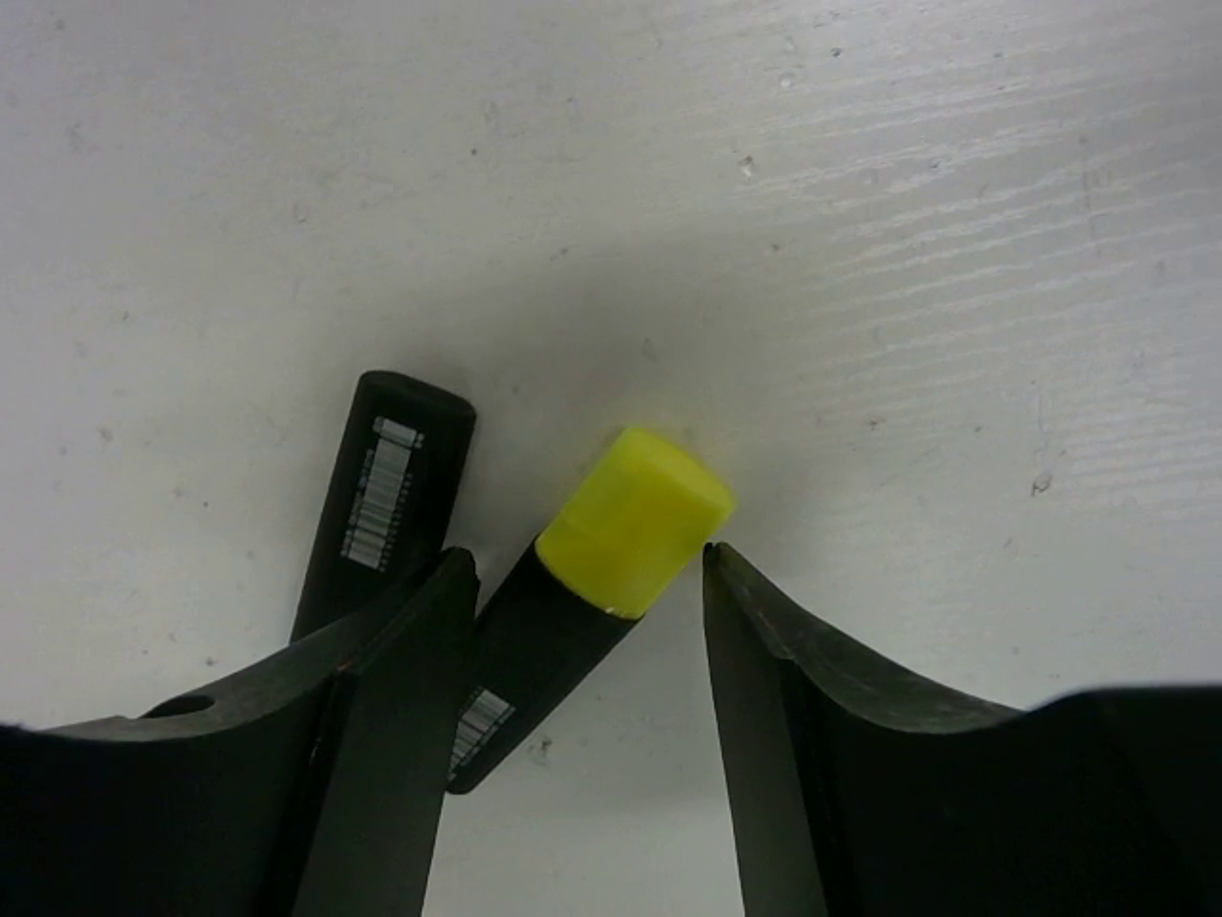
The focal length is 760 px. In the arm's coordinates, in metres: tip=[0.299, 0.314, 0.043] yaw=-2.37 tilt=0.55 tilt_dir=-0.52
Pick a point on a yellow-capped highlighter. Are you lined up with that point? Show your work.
Yellow-capped highlighter: pixel (652, 505)
Going straight down, the gripper lands at: (588, 561)
Offset right in the picture ≈ 0.013 m
Offset up in the picture ≈ 0.014 m
Picture right, in the arm's axes = (cos(yaw), sin(yaw)) = (cos(-2.37), sin(-2.37)) = (-0.717, -0.697)
Picture up, in the arm's axes = (-sin(yaw), cos(yaw)) = (0.697, -0.717)
Move = offset right * picture right + offset up * picture up = 0.013 * (-0.717, -0.697) + 0.014 * (0.697, -0.717) = (0.000, -0.019) m
Goal = tip + move = (0.299, 0.314) + (0.000, -0.019) = (0.299, 0.295) m
Distance to move = sqrt(0.000^2 + (-0.019)^2) = 0.019 m
Lined up (within 0.02 m)? 0.019 < 0.02, so yes
